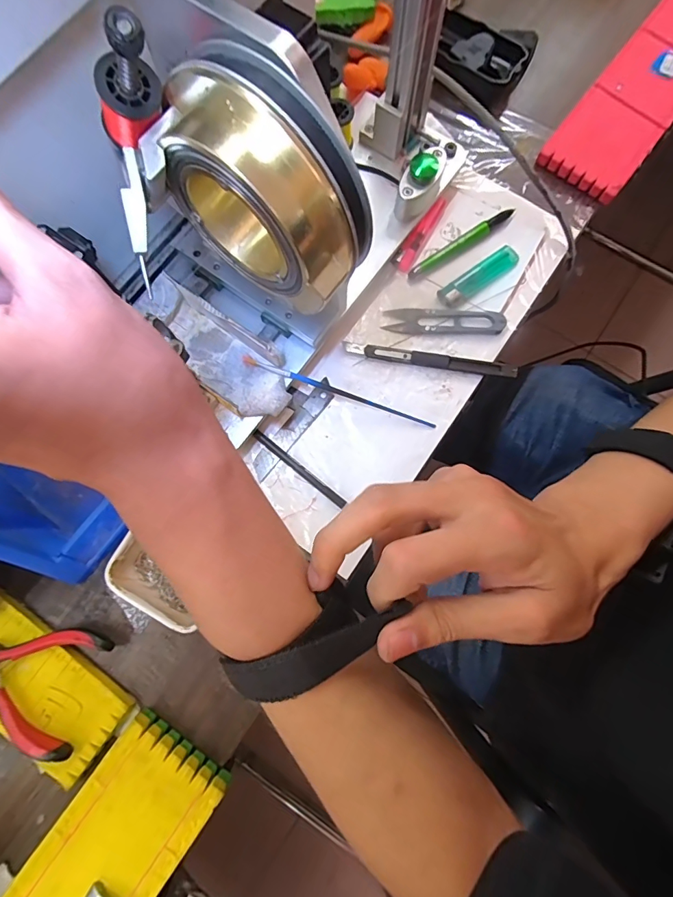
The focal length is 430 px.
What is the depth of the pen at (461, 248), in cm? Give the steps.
Edges: (409, 278), (514, 210)
Physical size parallel to the image plane: about 11.4 cm
Apparent size = sqrt((514 - 409)^2 + (278 - 210)^2) = 125 px
Depth = focal length * physical size / apparent size = 430 * 11.4 / 125 = 39.2 cm
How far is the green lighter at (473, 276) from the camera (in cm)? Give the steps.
Edges: (440, 303), (516, 252)
Physical size parallel to the image plane: about 8.3 cm
Apparent size = sqrt((516 - 440)^2 + (303 - 252)^2) = 92 px
Depth = focal length * physical size / apparent size = 430 * 8.3 / 92 = 38.8 cm
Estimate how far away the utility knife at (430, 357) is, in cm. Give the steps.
Edges: (344, 347), (517, 373)
Physical size parallel to the image plane: about 15.0 cm
Apparent size = sqrt((517 - 344)^2 + (373 - 347)^2) = 175 px
Depth = focal length * physical size / apparent size = 430 * 15.0 / 175 = 36.9 cm
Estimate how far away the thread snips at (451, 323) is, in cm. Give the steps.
Edges: (384, 325), (506, 325)
Physical size parallel to the image plane: about 10.8 cm
Apparent size = 506 - 384 = 122 px
Depth = focal length * physical size / apparent size = 430 * 10.8 / 122 = 38.1 cm
